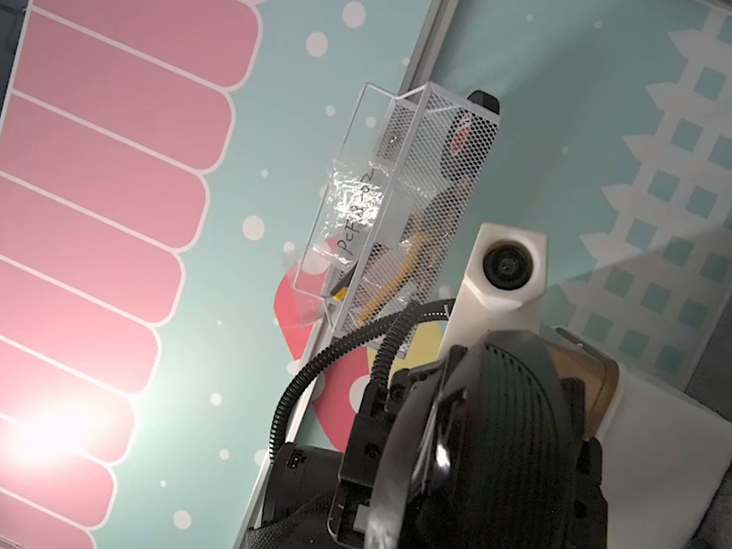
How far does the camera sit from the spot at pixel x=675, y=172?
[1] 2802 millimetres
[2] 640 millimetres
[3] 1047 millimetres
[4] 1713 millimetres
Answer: [2] 640 millimetres
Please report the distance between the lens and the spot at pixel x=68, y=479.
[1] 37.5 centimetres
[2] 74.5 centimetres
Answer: [2] 74.5 centimetres
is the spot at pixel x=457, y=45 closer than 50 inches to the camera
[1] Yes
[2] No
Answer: [1] Yes
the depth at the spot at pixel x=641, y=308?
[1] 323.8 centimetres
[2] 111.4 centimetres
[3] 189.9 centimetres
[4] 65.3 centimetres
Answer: [4] 65.3 centimetres
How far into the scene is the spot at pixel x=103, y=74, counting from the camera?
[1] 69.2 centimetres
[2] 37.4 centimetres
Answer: [1] 69.2 centimetres
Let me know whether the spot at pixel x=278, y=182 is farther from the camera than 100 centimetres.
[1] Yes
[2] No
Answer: [2] No
